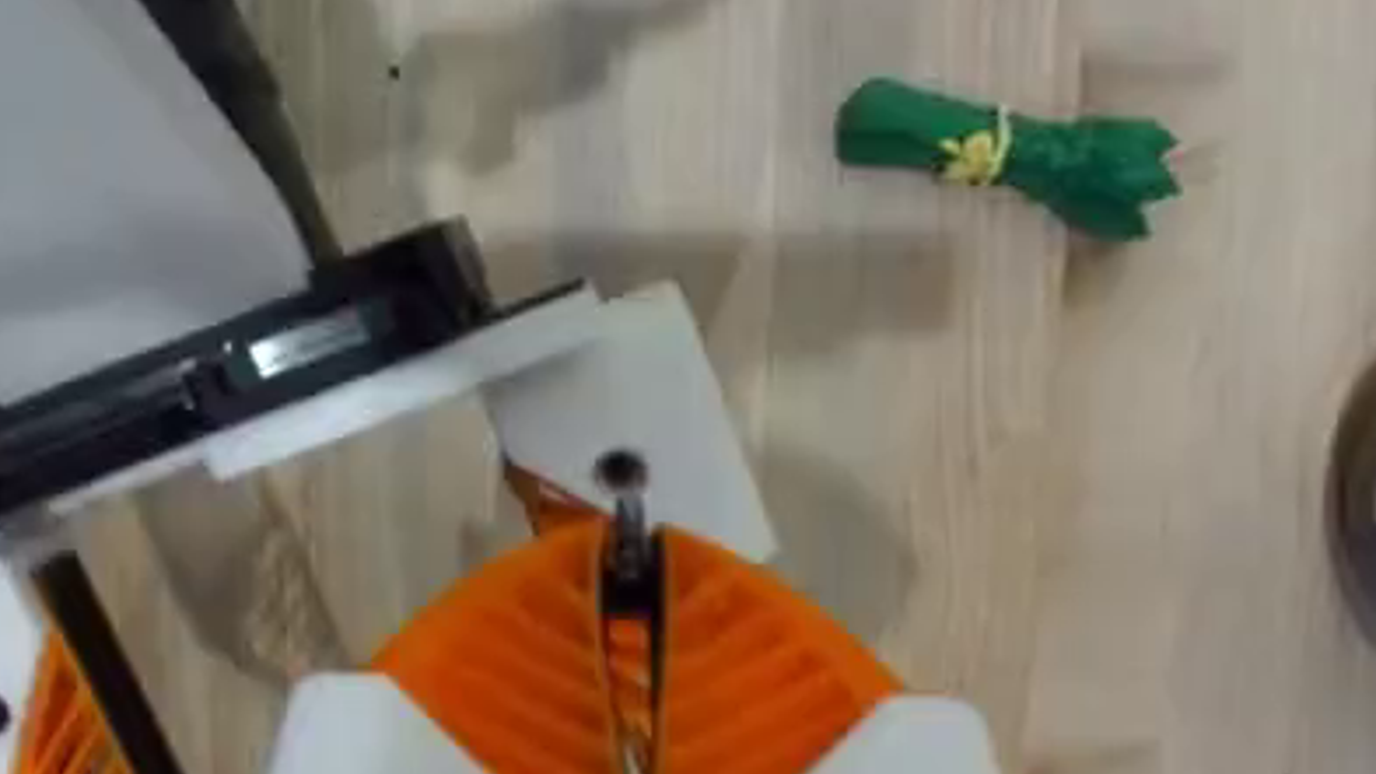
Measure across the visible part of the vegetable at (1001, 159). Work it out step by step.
Real size: about 10.1 cm
Endpoints: (836, 133), (1178, 187)
Apparent size = sqrt((1178 - 836)^2 + (187 - 133)^2) = 346 px
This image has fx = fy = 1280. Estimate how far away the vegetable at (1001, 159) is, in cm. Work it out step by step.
Distance from the camera = focal length * real size / apparent size = 1280 * 10.1 / 346 = 37.4 cm
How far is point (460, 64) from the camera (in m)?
0.387
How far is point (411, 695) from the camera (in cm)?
16.5
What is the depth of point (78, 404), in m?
0.215
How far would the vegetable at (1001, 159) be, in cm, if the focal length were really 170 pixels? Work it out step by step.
Distance from the camera = focal length * real size / apparent size = 170 * 10.1 / 346 = 5.0 cm
